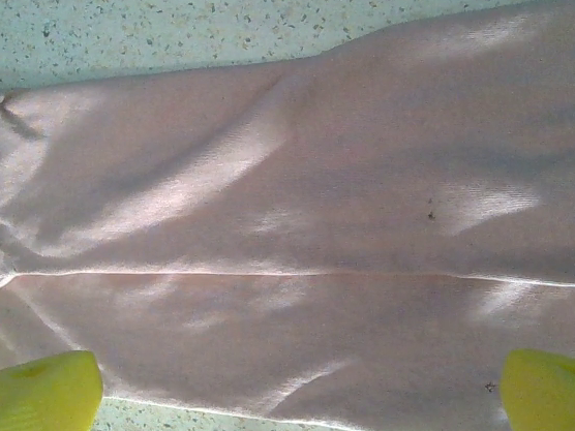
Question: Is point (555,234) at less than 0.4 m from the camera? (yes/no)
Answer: Yes

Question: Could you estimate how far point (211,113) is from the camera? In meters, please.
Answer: ~0.226 m

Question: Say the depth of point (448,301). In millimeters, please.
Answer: ~196 mm

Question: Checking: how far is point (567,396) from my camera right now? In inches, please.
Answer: ~2.8 in

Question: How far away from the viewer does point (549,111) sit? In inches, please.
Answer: ~6.7 in

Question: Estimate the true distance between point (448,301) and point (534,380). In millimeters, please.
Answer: ~119 mm

